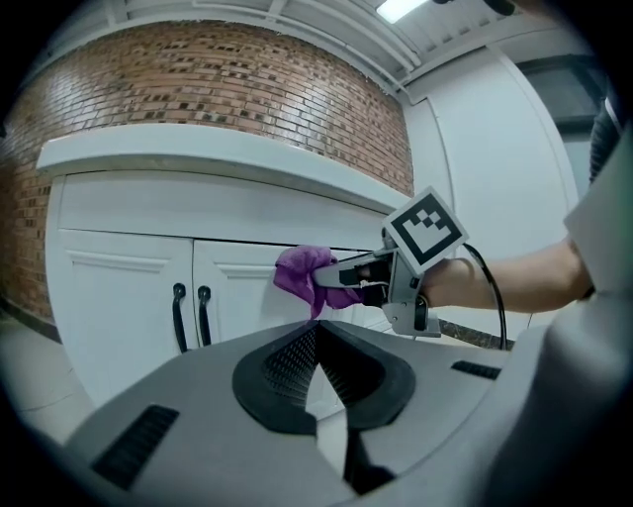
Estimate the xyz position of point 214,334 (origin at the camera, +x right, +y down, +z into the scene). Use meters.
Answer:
(-0.153, 0.127, 0.180)

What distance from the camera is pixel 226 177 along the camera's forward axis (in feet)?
0.599

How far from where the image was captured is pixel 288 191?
0.227 metres

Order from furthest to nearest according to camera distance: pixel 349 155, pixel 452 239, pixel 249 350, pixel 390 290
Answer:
pixel 349 155 → pixel 390 290 → pixel 452 239 → pixel 249 350

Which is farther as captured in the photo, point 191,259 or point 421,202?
point 191,259

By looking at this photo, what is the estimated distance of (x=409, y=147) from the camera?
1260 millimetres

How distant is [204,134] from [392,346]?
0.878ft

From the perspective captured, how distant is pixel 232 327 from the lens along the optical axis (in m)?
0.196

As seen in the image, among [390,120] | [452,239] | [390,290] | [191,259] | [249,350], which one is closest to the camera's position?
[249,350]

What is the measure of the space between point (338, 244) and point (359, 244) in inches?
2.10

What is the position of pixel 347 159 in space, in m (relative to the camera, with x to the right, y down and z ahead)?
(0.197, -0.570, 0.856)

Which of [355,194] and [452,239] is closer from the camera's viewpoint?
[452,239]

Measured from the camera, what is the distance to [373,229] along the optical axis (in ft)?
1.053

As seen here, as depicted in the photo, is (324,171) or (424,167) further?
(424,167)

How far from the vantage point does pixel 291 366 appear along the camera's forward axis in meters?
0.073

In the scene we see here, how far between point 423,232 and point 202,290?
271 millimetres

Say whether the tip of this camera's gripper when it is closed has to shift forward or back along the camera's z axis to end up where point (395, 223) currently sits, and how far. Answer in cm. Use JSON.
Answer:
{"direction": "forward", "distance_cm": 2.5}

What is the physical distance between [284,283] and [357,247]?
0.546 feet

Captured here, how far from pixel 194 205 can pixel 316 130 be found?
2.874 ft

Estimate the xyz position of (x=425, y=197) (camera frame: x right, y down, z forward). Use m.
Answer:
(0.106, -0.050, 0.122)

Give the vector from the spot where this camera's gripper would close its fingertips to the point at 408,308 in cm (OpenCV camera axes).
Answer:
(9.7, 1.4, 3.8)

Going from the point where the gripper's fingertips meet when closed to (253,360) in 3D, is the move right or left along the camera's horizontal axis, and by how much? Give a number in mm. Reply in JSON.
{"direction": "left", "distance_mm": 36}

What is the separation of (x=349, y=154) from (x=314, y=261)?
36.70 inches

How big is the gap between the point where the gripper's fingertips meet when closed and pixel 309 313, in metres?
0.161

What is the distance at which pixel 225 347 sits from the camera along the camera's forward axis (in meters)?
0.063

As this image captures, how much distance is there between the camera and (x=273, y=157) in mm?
172

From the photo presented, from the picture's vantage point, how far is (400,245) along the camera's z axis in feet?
0.433
